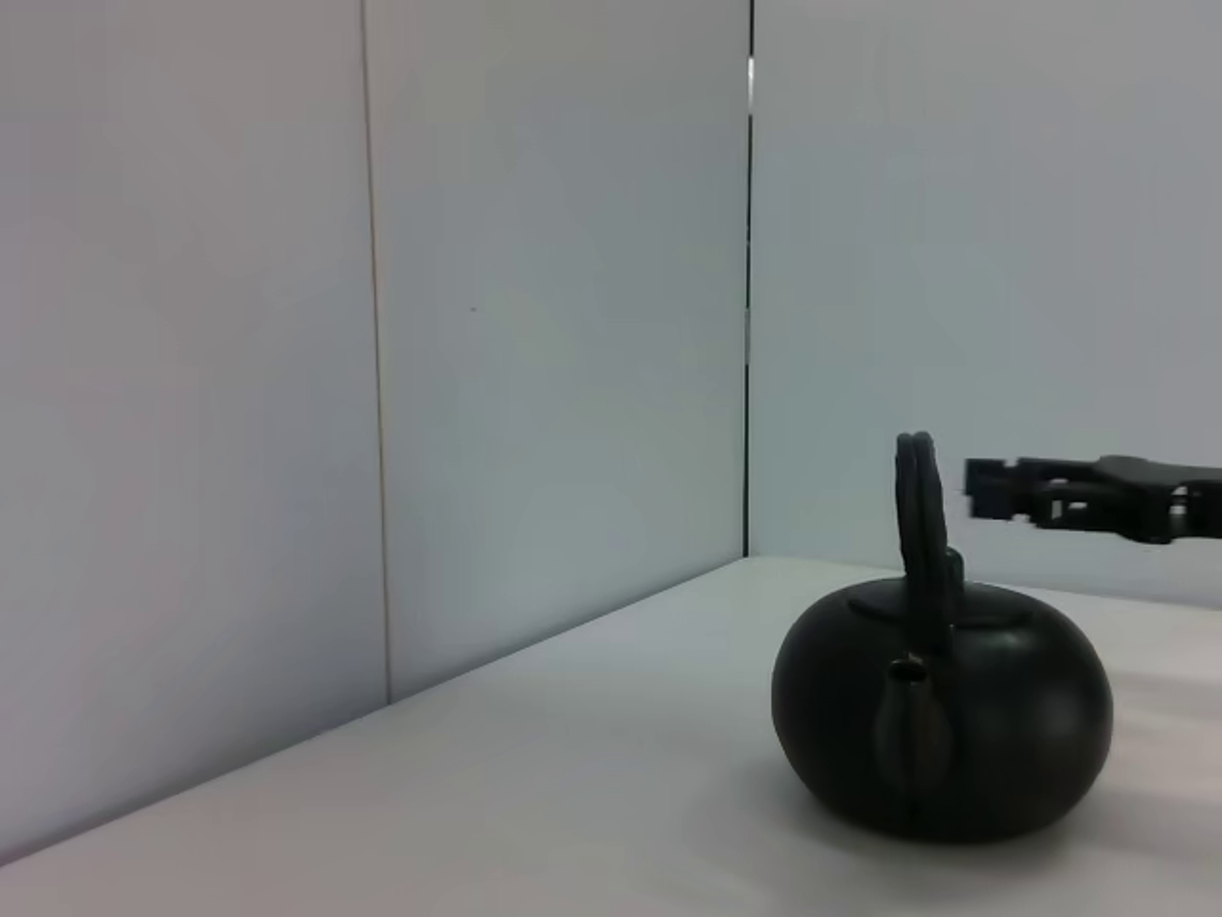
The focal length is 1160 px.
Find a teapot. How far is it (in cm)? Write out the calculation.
Location: (940, 717)
Opposite edges: (796, 770), (1022, 594)
Apparent size = √((1022 - 796)² + (770 - 594)²) = 286 px
Physical size ≈ 11.4 cm
Distance = focal length · physical size / apparent size = 1160 · 11.4 / 286 = 46.2 cm
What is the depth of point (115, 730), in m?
0.506
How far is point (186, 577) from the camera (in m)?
0.528
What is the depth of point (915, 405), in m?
0.881
